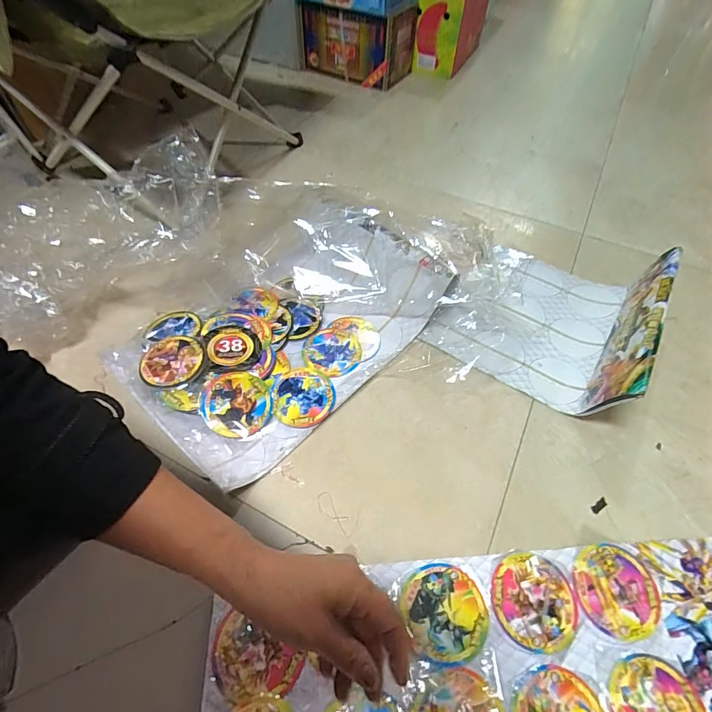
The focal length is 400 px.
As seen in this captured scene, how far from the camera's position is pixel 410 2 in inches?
47.15

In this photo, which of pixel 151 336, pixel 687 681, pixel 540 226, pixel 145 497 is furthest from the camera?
pixel 540 226

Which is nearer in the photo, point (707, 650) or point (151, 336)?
point (707, 650)

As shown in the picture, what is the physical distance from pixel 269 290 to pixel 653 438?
2.151 feet

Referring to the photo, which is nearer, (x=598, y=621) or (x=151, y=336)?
(x=598, y=621)

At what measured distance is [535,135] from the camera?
117.5cm

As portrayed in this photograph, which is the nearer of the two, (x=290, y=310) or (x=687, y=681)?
(x=687, y=681)

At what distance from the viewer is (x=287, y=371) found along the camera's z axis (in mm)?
638

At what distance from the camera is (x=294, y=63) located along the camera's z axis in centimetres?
136.8

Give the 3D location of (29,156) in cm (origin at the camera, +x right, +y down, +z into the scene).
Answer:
(-74.1, -45.2, 91.3)

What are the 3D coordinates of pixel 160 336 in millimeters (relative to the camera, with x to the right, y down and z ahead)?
(-321, -33, 664)

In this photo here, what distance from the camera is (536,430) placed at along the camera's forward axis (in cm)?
59.9

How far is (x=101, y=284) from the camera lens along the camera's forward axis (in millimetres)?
751

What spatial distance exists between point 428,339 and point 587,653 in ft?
1.484

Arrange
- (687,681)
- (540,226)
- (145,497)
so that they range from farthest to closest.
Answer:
(540,226) > (687,681) > (145,497)

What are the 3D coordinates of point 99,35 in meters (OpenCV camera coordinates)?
(-0.366, -0.457, 0.575)

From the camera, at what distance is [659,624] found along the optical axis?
1.499 feet

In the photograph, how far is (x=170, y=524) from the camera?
0.880ft

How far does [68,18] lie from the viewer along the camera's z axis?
0.557 m

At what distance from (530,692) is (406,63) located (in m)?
1.582

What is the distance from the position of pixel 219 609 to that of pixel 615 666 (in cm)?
43.6

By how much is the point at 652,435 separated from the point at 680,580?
0.666ft

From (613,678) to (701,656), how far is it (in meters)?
0.105
